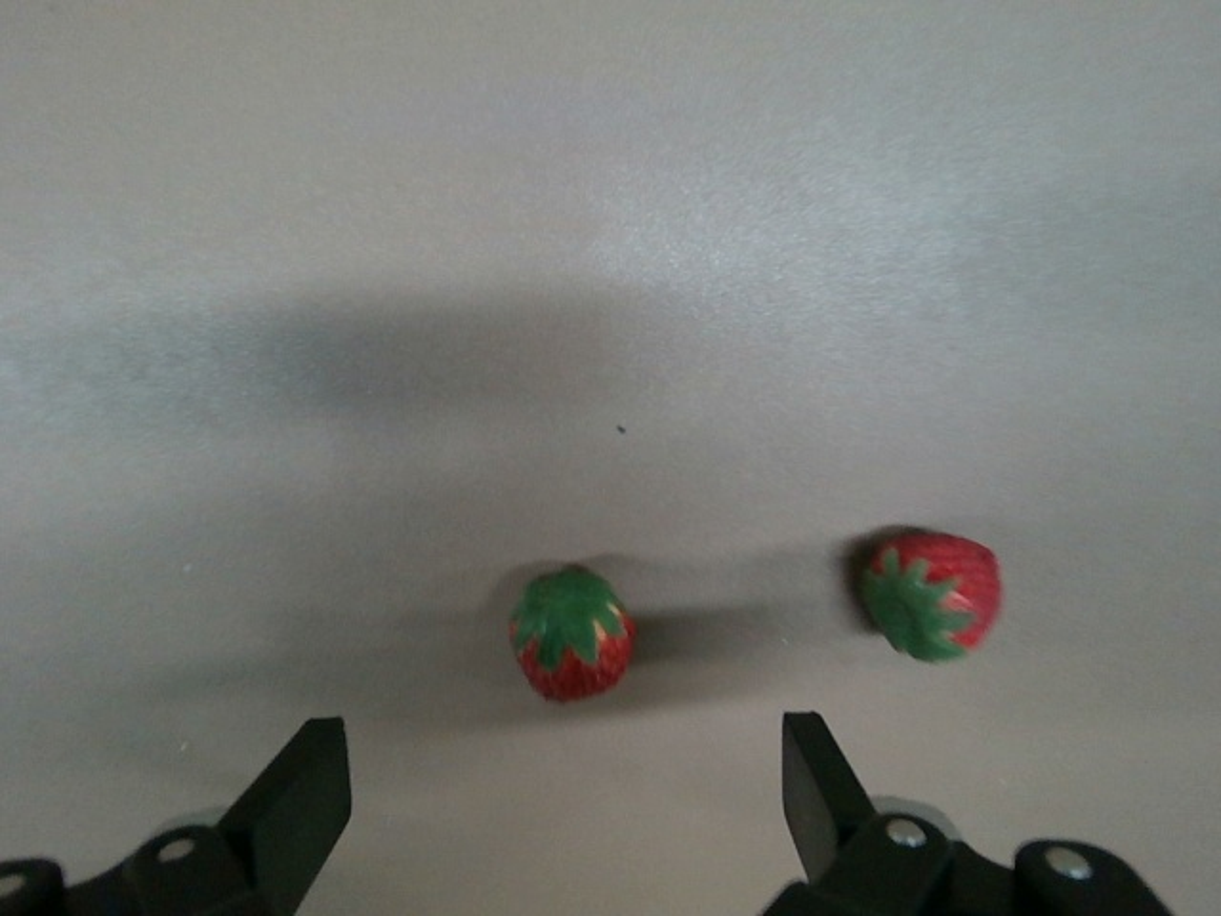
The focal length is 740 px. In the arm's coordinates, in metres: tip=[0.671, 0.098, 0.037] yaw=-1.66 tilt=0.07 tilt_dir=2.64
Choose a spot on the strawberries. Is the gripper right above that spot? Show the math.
Strawberries: at (573, 634)
Spot straight below the gripper: (571, 699)
Gap right in the image ≈ 0.001 m
Gap up in the image ≈ 0.016 m
Image right, in the arm's axes = (cos(yaw), sin(yaw)) = (cos(-1.66), sin(-1.66)) = (-0.089, -0.996)
Image up, in the arm's axes = (-sin(yaw), cos(yaw)) = (0.996, -0.089)
Move = gap right × image right + gap up × image up = 0.001 × (-0.089, -0.996) + 0.016 × (0.996, -0.089) = (0.016, -0.002) m
Target = tip + move = (0.671, 0.098) + (0.016, -0.002) = (0.687, 0.096) m
Distance to move = √(0.016² + (-0.002)²) = 0.016 m
Lined up (within 0.02 m)? 0.016 < 0.02, so yes
